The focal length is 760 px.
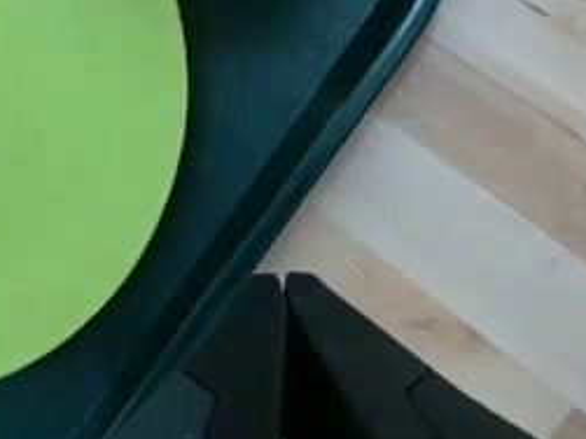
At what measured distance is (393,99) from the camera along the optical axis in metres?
0.299

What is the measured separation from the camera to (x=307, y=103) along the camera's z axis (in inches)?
11.82

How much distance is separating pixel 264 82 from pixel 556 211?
4.70 inches

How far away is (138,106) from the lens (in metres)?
0.287

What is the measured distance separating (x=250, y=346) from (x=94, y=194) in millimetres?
223

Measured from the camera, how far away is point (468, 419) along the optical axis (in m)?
0.069

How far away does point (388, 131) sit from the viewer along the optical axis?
299 millimetres

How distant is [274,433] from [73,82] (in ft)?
0.841

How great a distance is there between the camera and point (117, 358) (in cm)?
30.4

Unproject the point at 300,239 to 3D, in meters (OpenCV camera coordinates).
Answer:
(0.002, 0.007, 0.301)

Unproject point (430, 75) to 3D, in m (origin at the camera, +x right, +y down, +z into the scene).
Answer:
(0.052, -0.055, 0.298)

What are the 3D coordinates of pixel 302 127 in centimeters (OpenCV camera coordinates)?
(0.3, -3.6, 29.9)

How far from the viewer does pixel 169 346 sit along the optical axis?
299mm

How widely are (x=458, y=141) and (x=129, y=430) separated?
0.818 ft

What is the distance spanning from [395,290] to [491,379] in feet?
0.153

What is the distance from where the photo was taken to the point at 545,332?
0.958ft

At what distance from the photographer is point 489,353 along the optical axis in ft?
0.962

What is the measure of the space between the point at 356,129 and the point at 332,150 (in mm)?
12
